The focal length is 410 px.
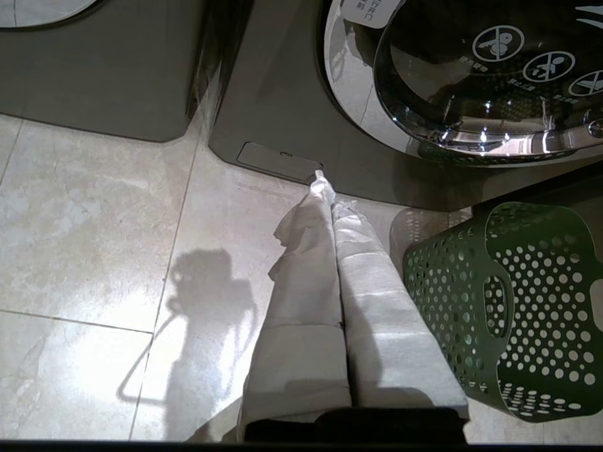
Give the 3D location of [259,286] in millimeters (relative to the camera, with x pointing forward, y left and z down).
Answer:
(901, 95, 132)

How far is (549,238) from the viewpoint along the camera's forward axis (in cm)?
89.8

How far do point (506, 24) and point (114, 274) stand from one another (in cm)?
76.4

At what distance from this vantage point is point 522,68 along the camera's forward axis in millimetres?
516

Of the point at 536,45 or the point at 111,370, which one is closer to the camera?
the point at 536,45

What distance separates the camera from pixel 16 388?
71.6 cm

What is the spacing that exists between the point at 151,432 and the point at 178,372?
117 mm

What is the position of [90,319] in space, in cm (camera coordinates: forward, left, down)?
(77.9, 40.8, 18.0)

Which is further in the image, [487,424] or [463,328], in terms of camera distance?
[487,424]

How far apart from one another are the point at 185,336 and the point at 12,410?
0.318 metres

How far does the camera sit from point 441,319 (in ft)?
2.754

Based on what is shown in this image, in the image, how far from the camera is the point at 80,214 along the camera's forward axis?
0.810 metres

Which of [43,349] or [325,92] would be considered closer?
[325,92]

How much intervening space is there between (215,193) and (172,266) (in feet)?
0.610

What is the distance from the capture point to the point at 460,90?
0.579 metres

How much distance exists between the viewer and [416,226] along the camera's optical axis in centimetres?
107.5

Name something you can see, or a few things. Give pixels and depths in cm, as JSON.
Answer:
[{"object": "basket", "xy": [526, 307], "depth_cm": 94.4}]

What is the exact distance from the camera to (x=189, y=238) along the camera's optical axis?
87.4 centimetres
